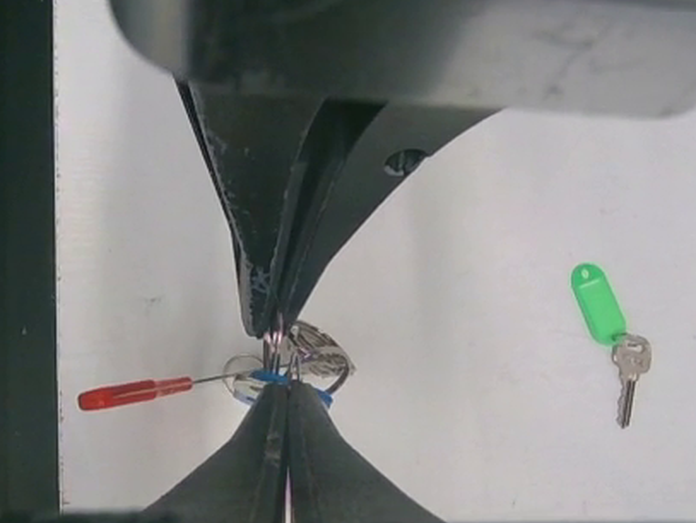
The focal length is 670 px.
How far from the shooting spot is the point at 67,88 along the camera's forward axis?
0.322m

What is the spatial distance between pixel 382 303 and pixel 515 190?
107 millimetres

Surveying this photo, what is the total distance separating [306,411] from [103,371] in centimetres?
20.4

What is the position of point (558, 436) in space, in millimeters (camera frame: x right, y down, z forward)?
(113, 95, 363)

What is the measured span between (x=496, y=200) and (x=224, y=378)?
7.17 inches

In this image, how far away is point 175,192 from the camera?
1.072 ft

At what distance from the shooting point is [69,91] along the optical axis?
0.322 meters

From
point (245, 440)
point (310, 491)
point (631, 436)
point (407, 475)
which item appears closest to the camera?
point (310, 491)

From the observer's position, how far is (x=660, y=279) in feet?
1.343

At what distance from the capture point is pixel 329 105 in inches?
4.52

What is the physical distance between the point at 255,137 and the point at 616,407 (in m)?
0.327

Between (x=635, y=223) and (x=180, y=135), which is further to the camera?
(x=635, y=223)

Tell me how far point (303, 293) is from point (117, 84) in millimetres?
216

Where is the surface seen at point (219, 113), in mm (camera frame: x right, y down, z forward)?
(-21, -24, 110)

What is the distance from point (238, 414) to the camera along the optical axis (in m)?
0.311

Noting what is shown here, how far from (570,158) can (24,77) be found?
0.301 metres

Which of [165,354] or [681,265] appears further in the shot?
[681,265]

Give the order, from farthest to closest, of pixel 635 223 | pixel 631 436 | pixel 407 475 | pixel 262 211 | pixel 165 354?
pixel 635 223
pixel 631 436
pixel 407 475
pixel 165 354
pixel 262 211

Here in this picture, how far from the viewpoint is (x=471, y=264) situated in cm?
37.1

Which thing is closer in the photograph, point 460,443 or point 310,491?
point 310,491

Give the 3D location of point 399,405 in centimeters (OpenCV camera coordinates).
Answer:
(2.6, 7.4, 33.8)

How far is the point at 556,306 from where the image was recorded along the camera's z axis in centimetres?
38.2

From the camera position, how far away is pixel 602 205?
40.8 centimetres
